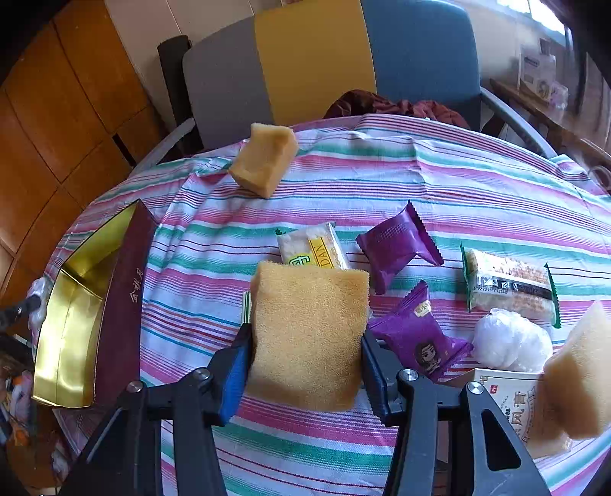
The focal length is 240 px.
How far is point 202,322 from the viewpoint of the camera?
190 mm

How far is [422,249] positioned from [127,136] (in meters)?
1.459

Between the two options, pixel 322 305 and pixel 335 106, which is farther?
pixel 335 106

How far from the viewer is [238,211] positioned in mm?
259

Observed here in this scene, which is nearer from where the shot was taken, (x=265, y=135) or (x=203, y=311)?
(x=203, y=311)

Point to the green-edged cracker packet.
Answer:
[509,287]

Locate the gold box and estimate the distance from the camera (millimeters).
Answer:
[121,301], 178 millimeters

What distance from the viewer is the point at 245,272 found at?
212 mm

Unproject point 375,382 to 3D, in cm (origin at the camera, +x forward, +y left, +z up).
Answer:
(7.7, -2.7, -4.3)

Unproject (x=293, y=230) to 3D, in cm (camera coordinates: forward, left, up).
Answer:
(22.8, 1.0, 3.5)

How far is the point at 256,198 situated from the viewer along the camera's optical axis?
267 millimetres

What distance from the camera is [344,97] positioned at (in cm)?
44.4

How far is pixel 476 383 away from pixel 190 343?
0.665 feet

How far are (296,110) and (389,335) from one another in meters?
0.834

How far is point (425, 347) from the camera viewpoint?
118 millimetres

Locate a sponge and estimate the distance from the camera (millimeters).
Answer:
[308, 335], 106 millimeters

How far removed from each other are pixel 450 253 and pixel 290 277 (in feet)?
0.496

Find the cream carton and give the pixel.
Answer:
(511, 400)

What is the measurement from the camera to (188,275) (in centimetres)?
22.3

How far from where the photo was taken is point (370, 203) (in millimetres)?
229

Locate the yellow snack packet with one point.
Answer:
[312,246]
